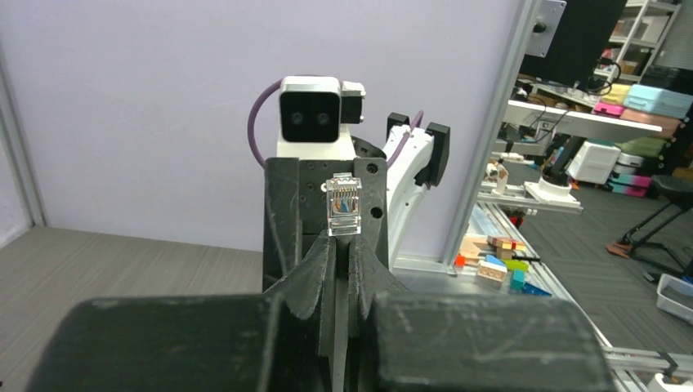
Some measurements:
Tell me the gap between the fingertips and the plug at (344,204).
2.4 centimeters

